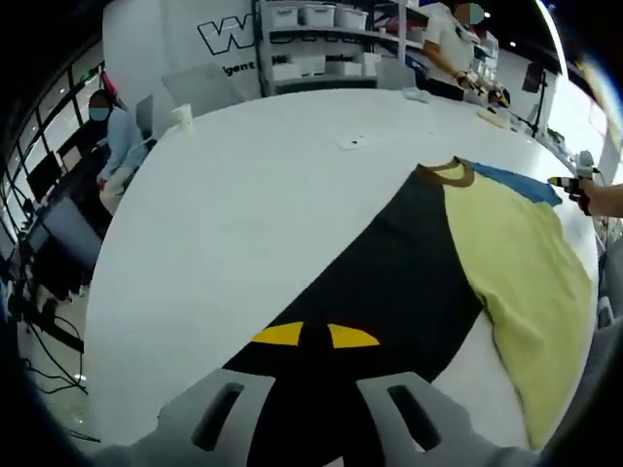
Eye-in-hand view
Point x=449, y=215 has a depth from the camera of 8.3 in.
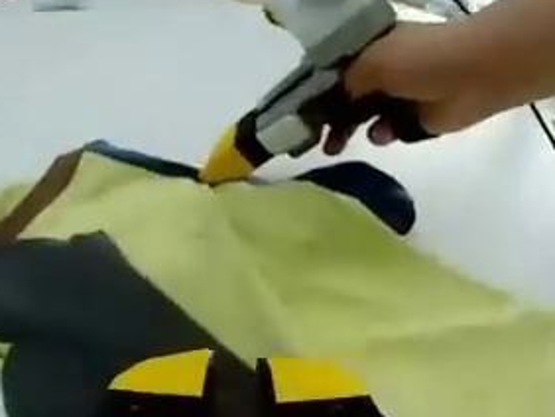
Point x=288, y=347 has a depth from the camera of 8.2 in.
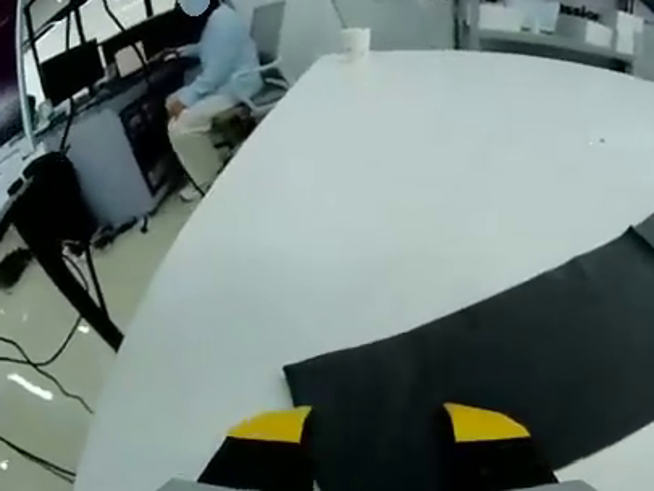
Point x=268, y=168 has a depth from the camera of 14.7 in.
